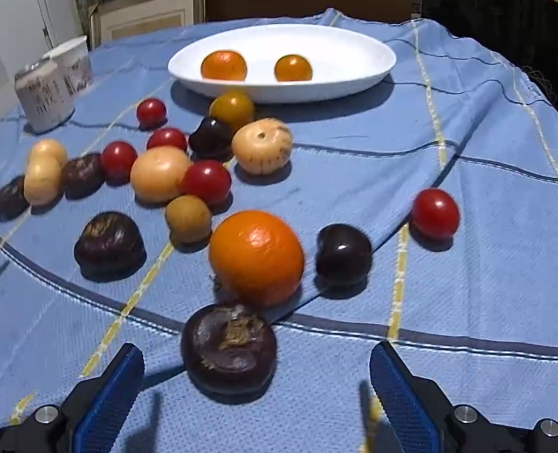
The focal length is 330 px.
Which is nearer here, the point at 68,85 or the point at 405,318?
the point at 405,318

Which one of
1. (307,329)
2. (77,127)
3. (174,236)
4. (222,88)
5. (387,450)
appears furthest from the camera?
(77,127)

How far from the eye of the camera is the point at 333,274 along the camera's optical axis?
15.3cm

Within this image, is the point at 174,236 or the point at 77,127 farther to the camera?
the point at 77,127

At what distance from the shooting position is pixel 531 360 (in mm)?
124

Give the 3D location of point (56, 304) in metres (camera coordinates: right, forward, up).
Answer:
(-0.133, 0.163, -0.044)

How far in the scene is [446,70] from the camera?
0.382 m

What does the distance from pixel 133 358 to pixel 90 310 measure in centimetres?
8.6

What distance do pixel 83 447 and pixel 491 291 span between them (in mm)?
194

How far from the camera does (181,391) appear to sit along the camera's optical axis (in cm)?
13.0

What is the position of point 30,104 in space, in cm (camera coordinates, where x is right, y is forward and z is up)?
(-29.9, 30.3, 16.0)

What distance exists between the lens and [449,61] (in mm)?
413

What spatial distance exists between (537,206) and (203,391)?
0.260 m

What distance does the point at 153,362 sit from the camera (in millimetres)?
132

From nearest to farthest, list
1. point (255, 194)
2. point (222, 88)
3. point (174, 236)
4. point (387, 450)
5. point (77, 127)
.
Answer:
1. point (387, 450)
2. point (174, 236)
3. point (255, 194)
4. point (222, 88)
5. point (77, 127)

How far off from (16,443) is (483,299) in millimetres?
204

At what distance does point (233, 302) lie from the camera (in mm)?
138

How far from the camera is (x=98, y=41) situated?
4.221 ft

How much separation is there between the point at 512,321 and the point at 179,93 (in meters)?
0.371

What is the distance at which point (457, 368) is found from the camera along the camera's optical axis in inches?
5.07

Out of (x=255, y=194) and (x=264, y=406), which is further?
(x=255, y=194)

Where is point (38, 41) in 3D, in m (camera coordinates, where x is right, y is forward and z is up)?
(-1.077, 1.052, 0.897)

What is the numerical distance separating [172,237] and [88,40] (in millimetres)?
1711
